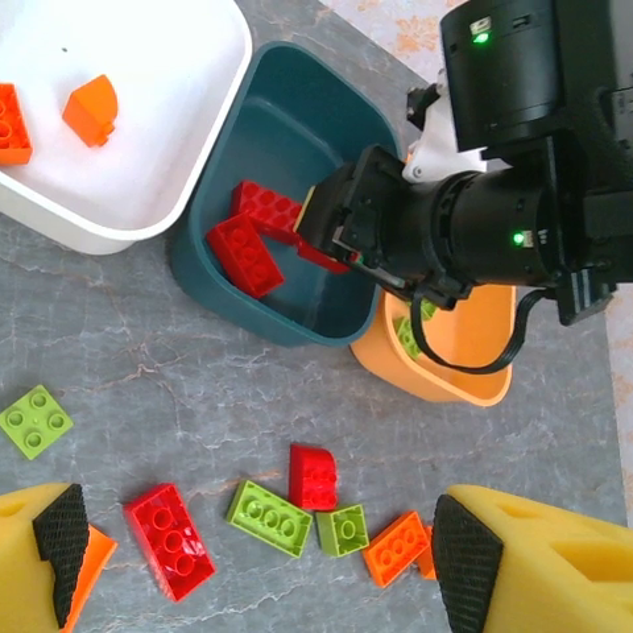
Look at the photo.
<question>To crop this photo so the green brick at (x=257, y=511) stays in but the orange brick at (x=389, y=554) is cut off, which side should I trim from, left or right?</question>
<answer>Right</answer>
<question>If a tool must reach the green brick at (x=257, y=511) from the side not facing the orange brick at (x=389, y=554), is that right or left, from the camera's view?</question>
<answer>Left</answer>
